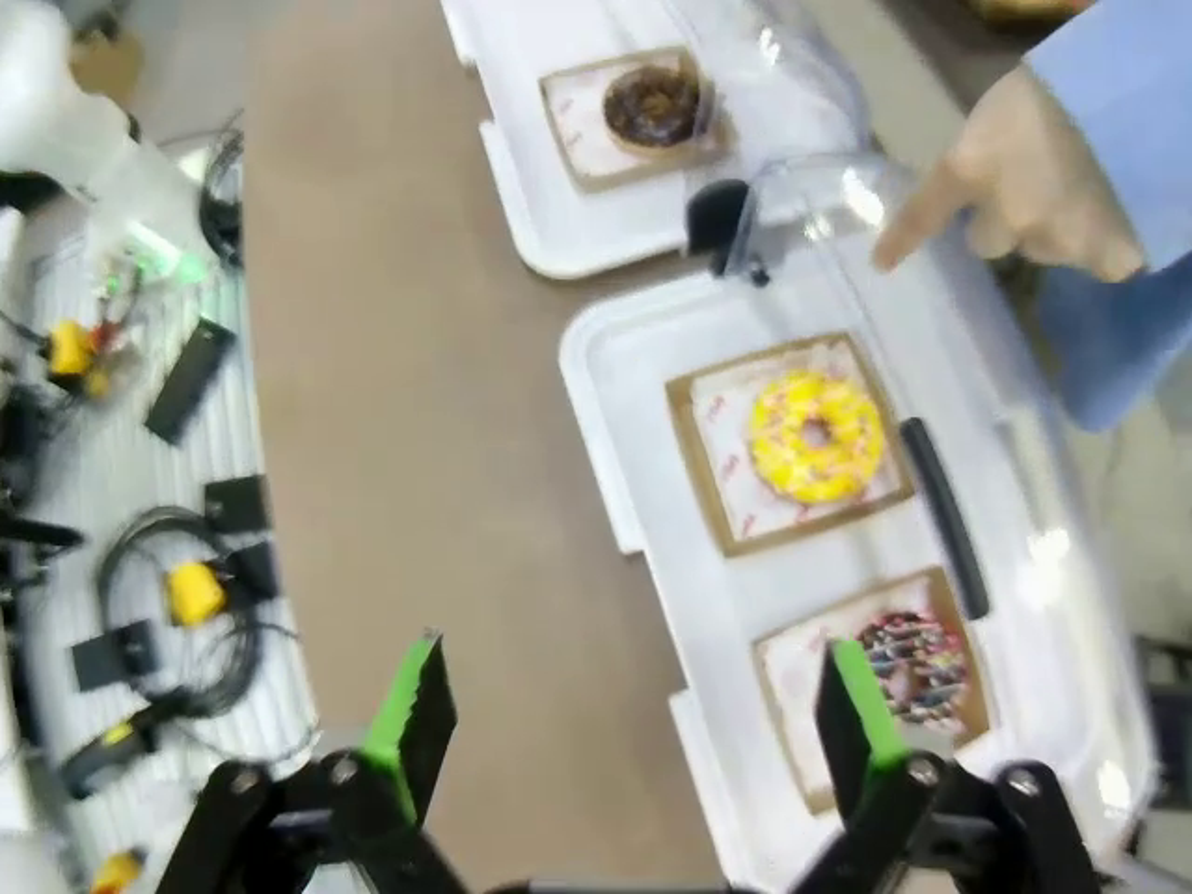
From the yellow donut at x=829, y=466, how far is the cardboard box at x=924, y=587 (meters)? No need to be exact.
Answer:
Approx. 0.11 m.
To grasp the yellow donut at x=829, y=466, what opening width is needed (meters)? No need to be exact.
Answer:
Approx. 0.09 m.
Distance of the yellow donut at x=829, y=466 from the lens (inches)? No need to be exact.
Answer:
Approx. 17 in.
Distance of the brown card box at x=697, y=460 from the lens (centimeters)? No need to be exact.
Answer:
Approx. 47 cm.
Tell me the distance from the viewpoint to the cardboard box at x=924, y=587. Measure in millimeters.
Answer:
Approx. 427 mm.
